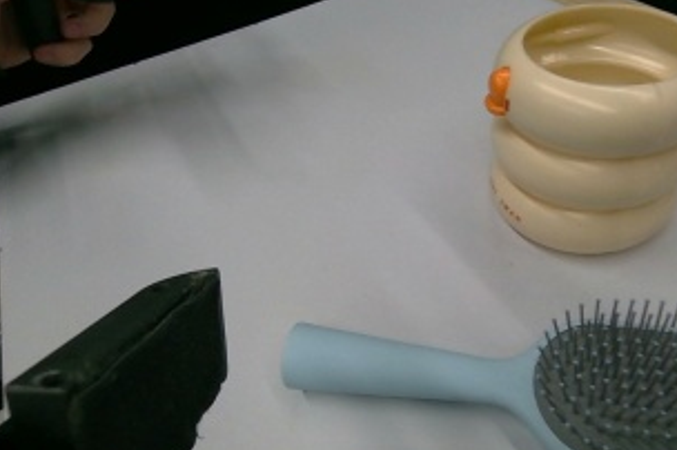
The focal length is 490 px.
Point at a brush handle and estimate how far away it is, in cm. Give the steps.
Location: (337, 362)
Edge pixels: (283, 353), (504, 381)
Span in the image = sqrt((504 - 283)^2 + (381 - 353)^2) = 223 px
Real span: about 9.9 cm
Distance from the camera = focal length * real span / span in the image = 490 * 9.9 / 223 = 21.8 cm
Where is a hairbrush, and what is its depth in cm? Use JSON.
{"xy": [600, 388], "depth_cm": 18.9}
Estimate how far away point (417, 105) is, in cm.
37.6
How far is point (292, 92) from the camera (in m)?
0.41
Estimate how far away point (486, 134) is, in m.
0.34
